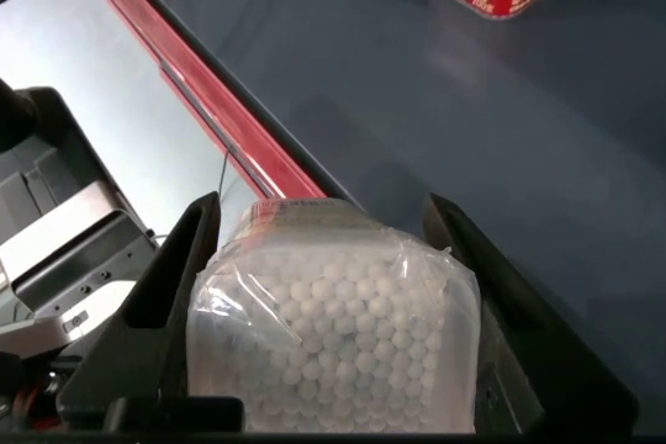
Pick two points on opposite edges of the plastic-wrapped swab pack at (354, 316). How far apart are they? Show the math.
Real span ≈ 6.0 cm
Opposite edges: (189, 316), (479, 316)
Span in the image = 479 − 189 = 290 px
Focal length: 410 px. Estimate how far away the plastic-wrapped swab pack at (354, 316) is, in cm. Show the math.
Depth = focal length × real span ÷ span in the image = 410 × 6.0 ÷ 290 = 8.5 cm
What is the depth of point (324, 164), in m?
0.269
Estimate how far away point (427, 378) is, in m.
0.083
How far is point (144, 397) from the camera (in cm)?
6.6
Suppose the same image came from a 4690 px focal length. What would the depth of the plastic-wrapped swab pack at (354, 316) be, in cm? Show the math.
Depth = focal length × real span ÷ span in the image = 4690 × 6.0 ÷ 290 = 97.0 cm
